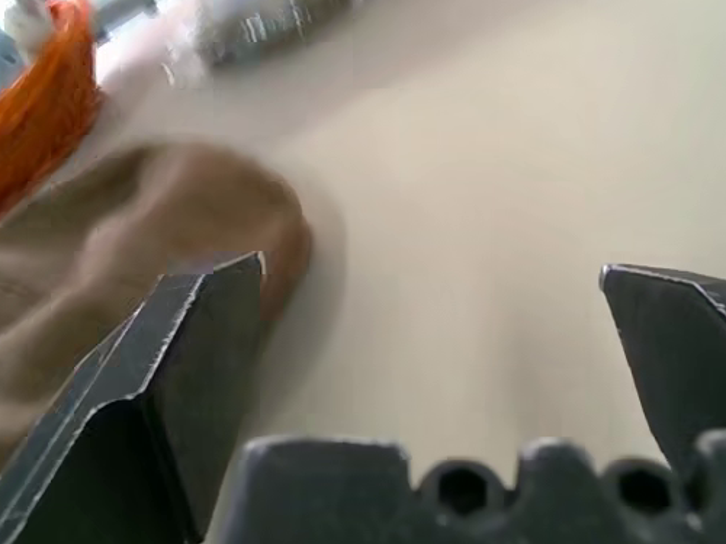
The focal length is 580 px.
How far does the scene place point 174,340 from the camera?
67 mm

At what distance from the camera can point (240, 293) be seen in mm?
91

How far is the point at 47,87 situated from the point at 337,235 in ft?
0.79

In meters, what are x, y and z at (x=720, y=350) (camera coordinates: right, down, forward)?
(0.044, 0.010, 0.069)

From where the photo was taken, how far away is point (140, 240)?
0.19m

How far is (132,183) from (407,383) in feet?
0.61

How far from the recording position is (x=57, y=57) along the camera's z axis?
1.113ft

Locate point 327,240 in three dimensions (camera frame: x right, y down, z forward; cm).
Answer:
(-1.3, -1.2, 21.2)

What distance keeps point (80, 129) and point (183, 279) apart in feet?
1.19

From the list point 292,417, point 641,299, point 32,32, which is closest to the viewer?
point 641,299

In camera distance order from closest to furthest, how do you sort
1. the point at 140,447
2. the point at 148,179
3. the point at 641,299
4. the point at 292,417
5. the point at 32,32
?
the point at 140,447
the point at 641,299
the point at 292,417
the point at 148,179
the point at 32,32

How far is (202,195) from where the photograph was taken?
220mm

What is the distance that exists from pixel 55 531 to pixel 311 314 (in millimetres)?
138

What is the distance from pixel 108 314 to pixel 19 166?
234 millimetres

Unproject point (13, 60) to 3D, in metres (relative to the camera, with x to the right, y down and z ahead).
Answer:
(-0.202, -0.123, 0.334)

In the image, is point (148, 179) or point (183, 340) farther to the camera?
point (148, 179)

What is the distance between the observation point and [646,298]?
0.285 feet

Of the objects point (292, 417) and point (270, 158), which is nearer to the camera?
point (292, 417)

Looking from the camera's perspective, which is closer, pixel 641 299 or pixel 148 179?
pixel 641 299

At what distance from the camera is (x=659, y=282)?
0.271ft

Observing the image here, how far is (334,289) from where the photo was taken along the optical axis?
195mm

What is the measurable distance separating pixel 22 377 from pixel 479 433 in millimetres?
146

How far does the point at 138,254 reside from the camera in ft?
0.62
